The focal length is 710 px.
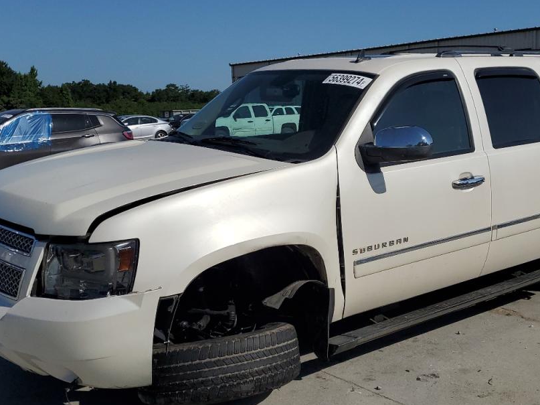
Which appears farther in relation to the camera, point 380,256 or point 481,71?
point 481,71

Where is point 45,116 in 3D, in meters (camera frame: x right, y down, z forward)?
(-4.37, -1.67, 14.27)

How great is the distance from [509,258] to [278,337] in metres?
2.06

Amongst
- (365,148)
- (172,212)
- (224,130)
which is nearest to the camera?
(172,212)

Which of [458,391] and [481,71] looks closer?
[458,391]

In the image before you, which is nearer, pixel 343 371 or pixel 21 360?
pixel 21 360

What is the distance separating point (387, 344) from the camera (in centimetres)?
475

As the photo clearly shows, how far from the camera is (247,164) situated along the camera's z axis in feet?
12.6

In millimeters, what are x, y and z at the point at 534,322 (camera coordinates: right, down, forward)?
(1959, 888, 5080)

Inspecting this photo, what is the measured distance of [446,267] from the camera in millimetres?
4422

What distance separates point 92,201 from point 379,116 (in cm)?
174

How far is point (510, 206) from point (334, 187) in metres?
1.54

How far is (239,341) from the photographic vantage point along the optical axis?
3525mm

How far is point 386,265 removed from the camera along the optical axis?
408 cm

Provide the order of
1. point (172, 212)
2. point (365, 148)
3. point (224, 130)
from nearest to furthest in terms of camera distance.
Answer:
point (172, 212), point (365, 148), point (224, 130)

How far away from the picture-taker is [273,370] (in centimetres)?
359

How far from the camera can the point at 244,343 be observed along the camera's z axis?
352 cm

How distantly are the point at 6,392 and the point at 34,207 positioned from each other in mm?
1374

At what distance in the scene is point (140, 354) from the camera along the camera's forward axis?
3.33 m

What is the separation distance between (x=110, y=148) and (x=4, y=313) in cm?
160

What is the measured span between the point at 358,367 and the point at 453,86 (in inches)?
75.9

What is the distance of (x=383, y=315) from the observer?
441 centimetres

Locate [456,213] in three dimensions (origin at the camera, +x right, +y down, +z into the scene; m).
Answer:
(1.17, 0.07, 4.35)
